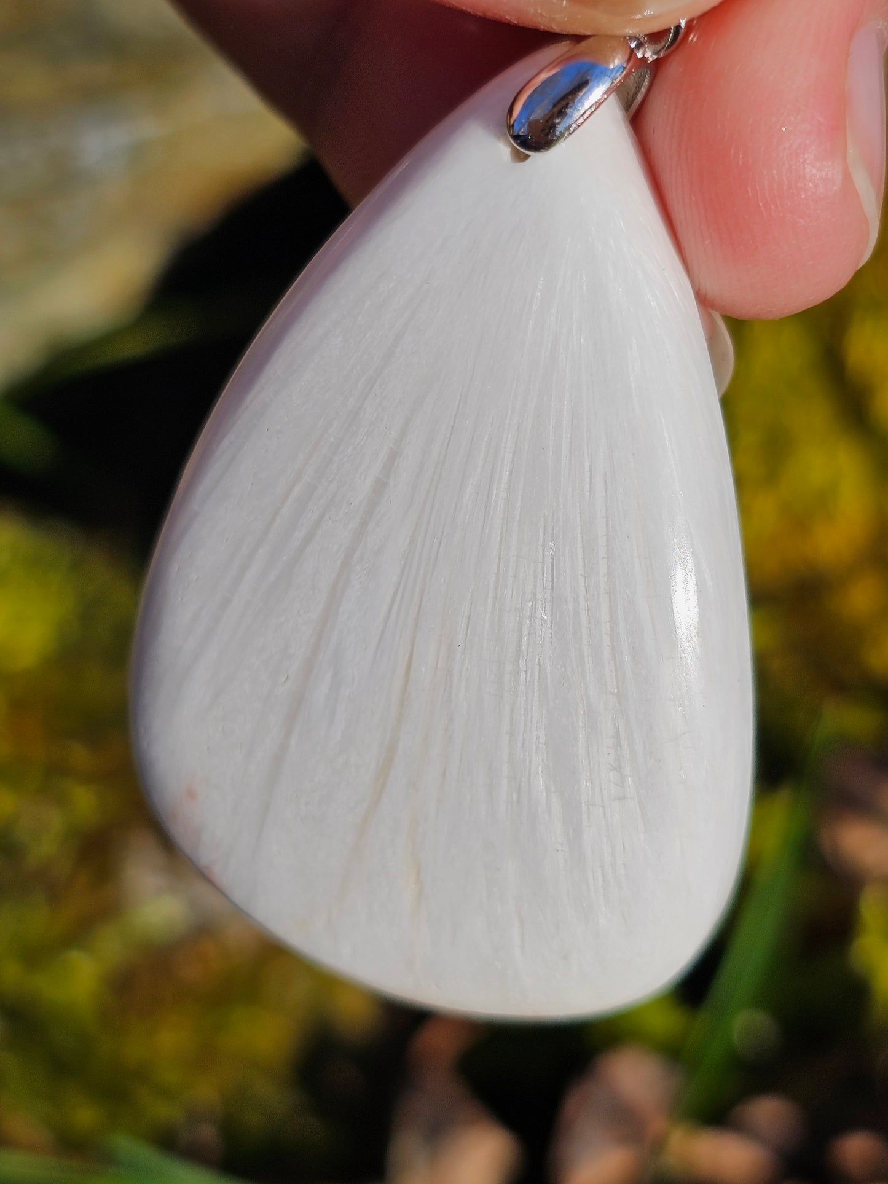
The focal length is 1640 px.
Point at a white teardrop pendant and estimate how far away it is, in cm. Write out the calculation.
Location: (467, 597)
Endpoints: (445, 1002), (509, 71)
Size in pixels = sqrt((509 - 445)**2 + (1002 - 71)**2) = 933 px
Actual size ~ 4.8 cm
Distance from the camera = focal length * actual size / size in pixels = 1640 * 4.8 / 933 = 8.4 cm
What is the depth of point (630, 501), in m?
0.081
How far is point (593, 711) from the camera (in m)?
0.083
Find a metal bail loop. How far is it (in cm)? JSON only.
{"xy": [585, 85], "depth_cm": 7.8}
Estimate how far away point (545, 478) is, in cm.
8.1
